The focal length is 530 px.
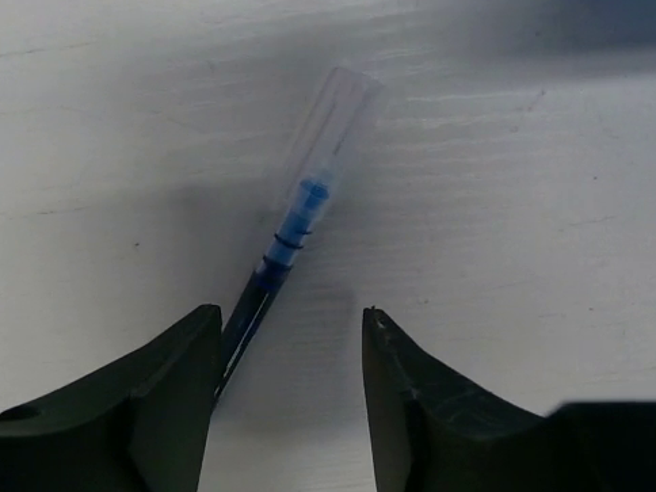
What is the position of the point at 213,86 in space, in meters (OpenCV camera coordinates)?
(-0.030, -0.041, 0.137)

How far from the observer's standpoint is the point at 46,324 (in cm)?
16.9

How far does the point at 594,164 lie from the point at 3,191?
16.7 cm

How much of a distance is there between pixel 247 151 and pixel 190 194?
21 mm

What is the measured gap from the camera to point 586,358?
0.184m

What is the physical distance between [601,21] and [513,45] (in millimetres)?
22

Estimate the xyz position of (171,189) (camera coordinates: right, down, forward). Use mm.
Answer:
(-44, -16, 149)

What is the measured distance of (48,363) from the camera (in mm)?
176

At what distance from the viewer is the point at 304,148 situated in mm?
146

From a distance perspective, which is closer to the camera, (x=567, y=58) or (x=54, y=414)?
(x=54, y=414)

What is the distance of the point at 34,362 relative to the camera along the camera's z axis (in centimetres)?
17.6

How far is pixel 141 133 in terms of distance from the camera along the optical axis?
0.141 metres

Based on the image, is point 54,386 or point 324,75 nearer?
point 324,75

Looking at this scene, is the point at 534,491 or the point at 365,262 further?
the point at 365,262

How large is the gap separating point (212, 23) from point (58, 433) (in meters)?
0.104

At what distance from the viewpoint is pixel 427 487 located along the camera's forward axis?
0.217 ft

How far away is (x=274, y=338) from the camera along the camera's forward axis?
175 millimetres

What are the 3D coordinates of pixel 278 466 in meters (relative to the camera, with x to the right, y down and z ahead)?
(-0.019, 0.086, 0.204)

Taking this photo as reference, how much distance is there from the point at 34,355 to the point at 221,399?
65 mm

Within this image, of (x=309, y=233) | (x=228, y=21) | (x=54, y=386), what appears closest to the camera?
(x=228, y=21)

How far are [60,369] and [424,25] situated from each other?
15.7cm

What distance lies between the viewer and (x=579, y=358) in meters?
0.184

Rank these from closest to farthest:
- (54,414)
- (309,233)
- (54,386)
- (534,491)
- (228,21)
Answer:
(534,491)
(54,414)
(228,21)
(309,233)
(54,386)
